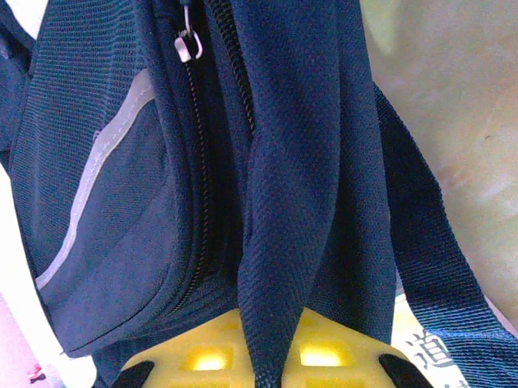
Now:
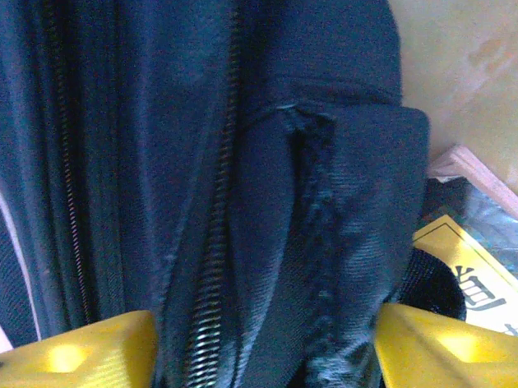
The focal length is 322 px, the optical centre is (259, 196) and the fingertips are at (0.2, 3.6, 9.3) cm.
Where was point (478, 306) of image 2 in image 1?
[439, 363]
